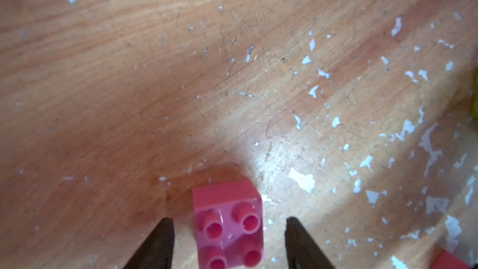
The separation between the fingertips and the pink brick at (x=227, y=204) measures 12 mm.
